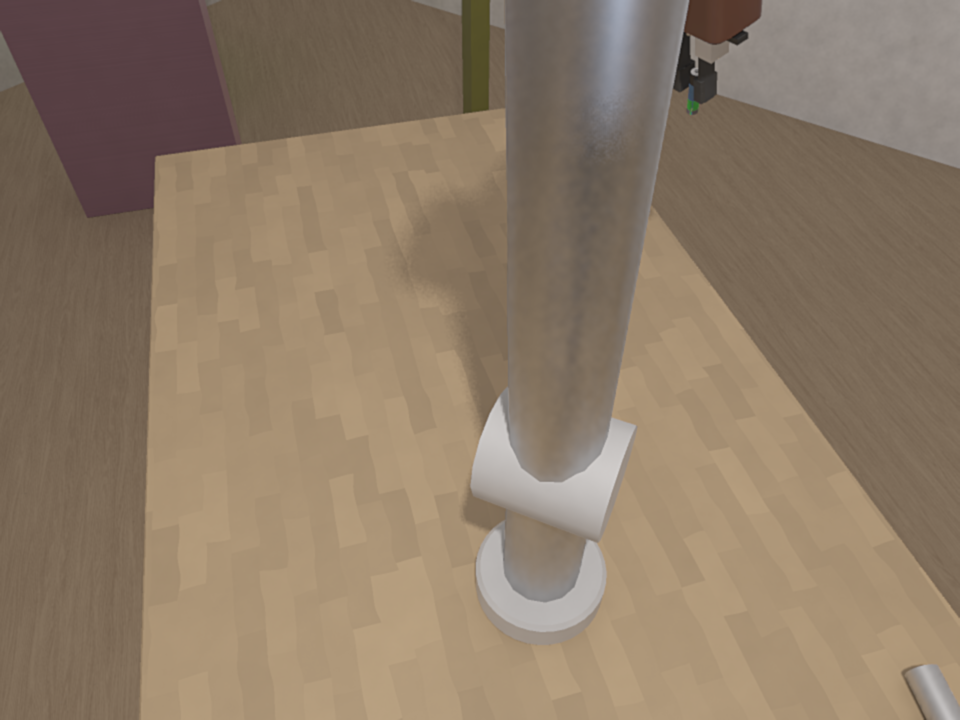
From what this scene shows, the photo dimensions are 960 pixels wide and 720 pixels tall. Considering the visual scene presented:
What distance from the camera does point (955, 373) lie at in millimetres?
1773

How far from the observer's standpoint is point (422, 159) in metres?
1.171

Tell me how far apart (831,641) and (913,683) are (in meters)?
0.065

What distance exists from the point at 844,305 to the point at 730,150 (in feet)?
2.486

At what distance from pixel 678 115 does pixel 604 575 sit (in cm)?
228.3

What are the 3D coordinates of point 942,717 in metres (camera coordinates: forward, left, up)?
(0.583, -0.362, -0.280)

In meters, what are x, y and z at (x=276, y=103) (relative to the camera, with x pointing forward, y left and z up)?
(2.647, 0.723, 0.911)

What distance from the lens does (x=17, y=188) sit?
7.488 feet

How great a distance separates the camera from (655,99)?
283mm

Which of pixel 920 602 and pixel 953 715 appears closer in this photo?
pixel 953 715

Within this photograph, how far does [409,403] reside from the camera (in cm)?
83.0

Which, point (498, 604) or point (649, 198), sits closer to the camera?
point (649, 198)

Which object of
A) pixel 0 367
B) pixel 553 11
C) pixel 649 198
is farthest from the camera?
pixel 0 367

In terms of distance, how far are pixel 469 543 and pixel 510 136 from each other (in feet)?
1.584

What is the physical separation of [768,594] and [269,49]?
289.6cm

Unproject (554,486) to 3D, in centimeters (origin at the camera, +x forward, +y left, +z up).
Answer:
(50.0, -5.0, -8.5)

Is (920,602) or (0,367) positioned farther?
(0,367)

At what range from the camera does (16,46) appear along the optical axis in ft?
5.945

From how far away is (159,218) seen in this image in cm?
106.3

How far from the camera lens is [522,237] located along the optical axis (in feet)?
1.125

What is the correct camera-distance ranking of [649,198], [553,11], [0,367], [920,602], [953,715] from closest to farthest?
[553,11], [649,198], [953,715], [920,602], [0,367]

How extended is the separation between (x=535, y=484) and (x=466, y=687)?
227mm

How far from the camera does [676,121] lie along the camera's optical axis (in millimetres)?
2572
